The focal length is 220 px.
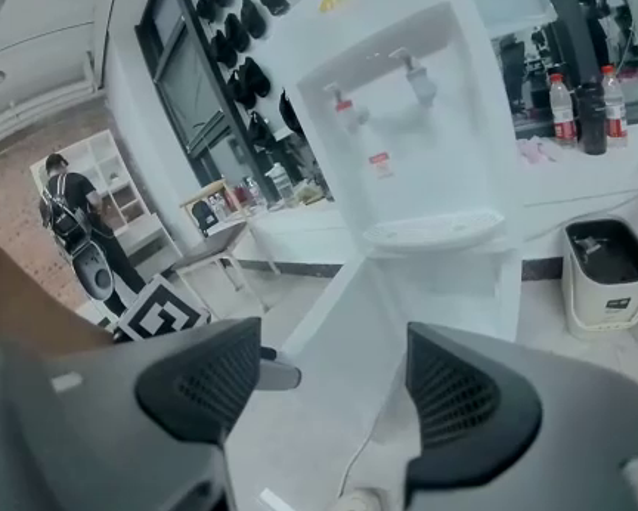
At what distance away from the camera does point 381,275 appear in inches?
19.64

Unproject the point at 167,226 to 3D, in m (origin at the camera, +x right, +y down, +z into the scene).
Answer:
(-1.916, -0.296, 2.528)

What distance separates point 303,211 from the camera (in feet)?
3.327

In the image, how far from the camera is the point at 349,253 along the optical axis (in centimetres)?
94.9

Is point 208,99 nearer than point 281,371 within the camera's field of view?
No

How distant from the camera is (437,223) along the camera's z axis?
0.318 metres

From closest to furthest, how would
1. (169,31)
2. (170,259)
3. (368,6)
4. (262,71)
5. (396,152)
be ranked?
(368,6) < (396,152) < (262,71) < (169,31) < (170,259)

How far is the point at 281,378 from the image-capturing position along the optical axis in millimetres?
226

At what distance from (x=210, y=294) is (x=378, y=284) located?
4.878ft

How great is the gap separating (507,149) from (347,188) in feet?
0.832

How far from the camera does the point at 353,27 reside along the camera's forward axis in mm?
185

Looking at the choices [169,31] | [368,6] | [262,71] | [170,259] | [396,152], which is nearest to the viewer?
[368,6]

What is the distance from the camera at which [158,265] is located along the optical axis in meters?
2.441

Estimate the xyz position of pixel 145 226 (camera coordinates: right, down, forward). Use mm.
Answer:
(-1963, -246, 2178)

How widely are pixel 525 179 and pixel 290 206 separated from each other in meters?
1.017

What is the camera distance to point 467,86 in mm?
185

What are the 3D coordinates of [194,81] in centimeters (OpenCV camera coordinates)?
(-93.7, -118.8, 118.1)

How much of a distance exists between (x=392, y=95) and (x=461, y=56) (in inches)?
4.25

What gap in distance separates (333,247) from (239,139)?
35.46 inches

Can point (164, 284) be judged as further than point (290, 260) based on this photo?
No

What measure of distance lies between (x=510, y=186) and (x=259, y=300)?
3.625ft

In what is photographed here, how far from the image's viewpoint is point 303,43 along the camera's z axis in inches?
9.07

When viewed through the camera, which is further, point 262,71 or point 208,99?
point 208,99
